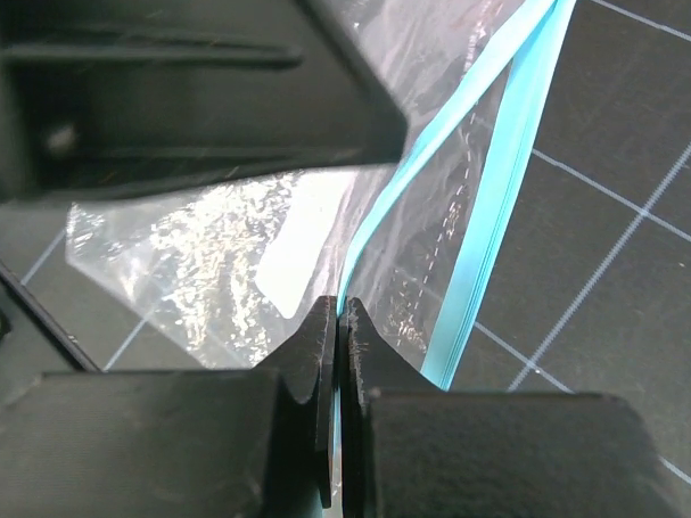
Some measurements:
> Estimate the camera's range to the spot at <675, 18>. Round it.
27 centimetres
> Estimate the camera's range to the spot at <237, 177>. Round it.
10 centimetres
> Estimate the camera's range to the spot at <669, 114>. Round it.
26 centimetres
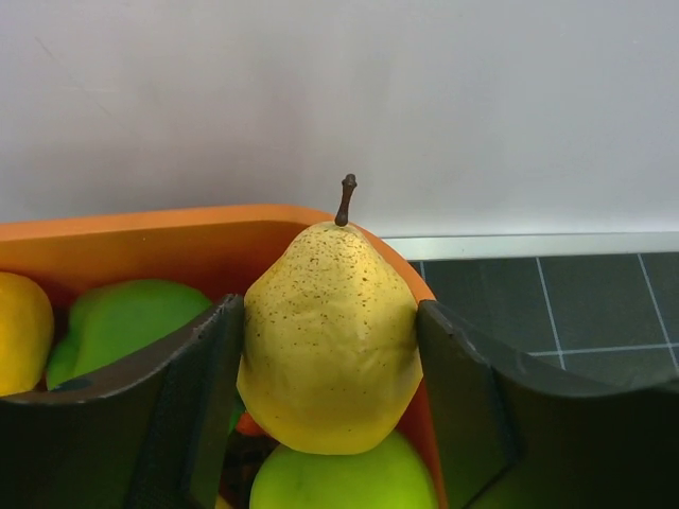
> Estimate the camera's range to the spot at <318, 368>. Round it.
12 centimetres
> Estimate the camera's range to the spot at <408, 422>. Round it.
19 centimetres
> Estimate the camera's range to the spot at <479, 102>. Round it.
21 centimetres
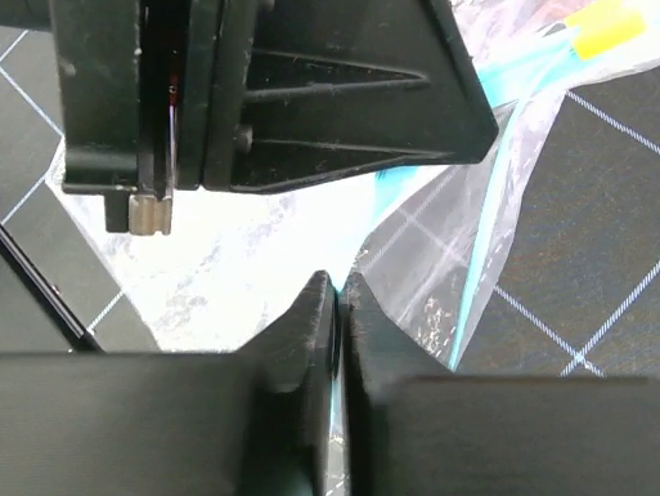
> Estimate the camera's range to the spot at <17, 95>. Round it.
36 centimetres
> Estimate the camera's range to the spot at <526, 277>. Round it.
25 centimetres
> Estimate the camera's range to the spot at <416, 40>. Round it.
10 centimetres
